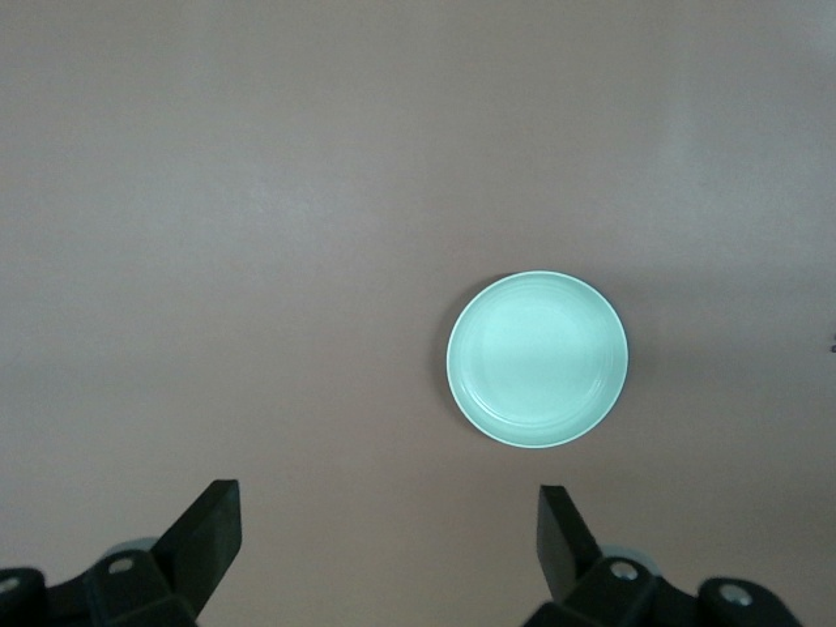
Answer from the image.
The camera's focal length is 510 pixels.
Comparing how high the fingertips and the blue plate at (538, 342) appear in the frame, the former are lower.
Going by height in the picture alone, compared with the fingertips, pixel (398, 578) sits lower.
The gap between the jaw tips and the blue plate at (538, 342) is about 0.44 m.
